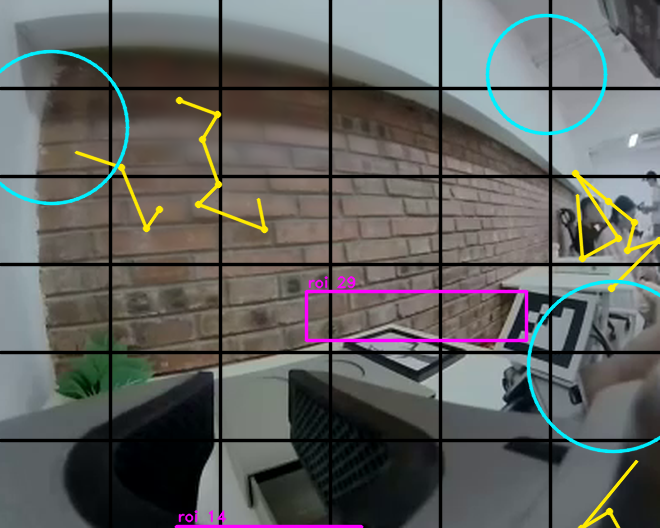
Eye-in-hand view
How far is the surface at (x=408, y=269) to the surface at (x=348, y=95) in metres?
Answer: 0.53 m
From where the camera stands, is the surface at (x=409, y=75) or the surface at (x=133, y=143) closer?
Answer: the surface at (x=133, y=143)
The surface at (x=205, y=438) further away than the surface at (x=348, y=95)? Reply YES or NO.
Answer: NO
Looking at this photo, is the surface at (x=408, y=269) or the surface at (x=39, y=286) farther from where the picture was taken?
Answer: the surface at (x=408, y=269)
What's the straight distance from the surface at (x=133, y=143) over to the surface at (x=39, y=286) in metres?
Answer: 0.33 m
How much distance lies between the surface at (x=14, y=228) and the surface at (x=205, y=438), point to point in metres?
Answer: 0.46 m
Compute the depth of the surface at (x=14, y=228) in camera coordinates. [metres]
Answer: 0.20 m
